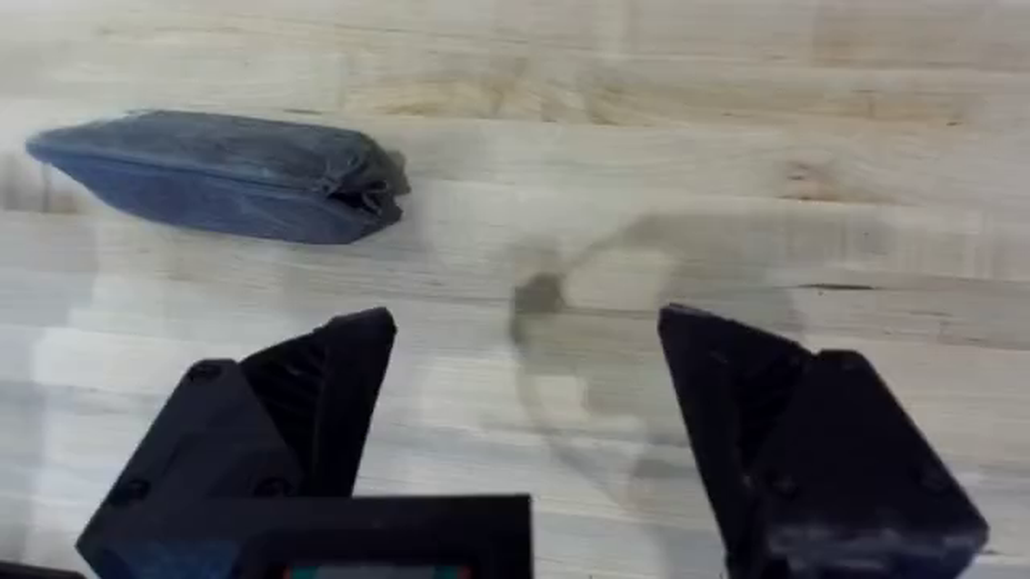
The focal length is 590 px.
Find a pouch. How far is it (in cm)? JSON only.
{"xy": [255, 177], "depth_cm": 35.7}
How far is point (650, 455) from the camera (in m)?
0.417
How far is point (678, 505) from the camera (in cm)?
41.5
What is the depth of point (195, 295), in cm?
45.7
